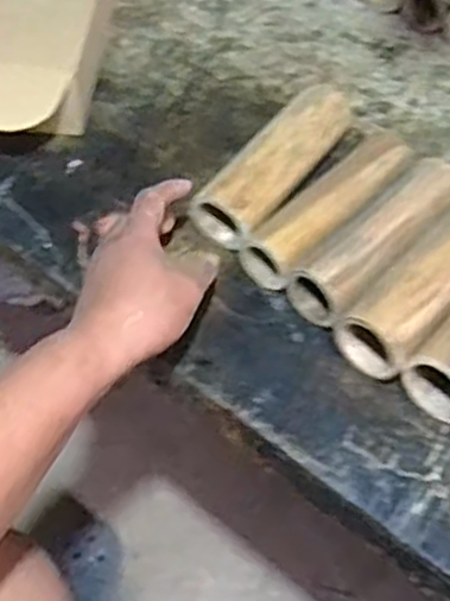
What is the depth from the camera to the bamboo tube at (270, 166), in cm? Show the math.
Edges: (343, 93), (204, 236)
Physical size parallel to the image plane ≈ 17.4 cm
Size in pixels = sqrt((343 - 204)^2 + (236 - 93)^2) = 199 px
Focal length ≈ 820 px
Depth = focal length * physical size / size in pixels = 820 * 17.4 / 199 = 71.7 cm
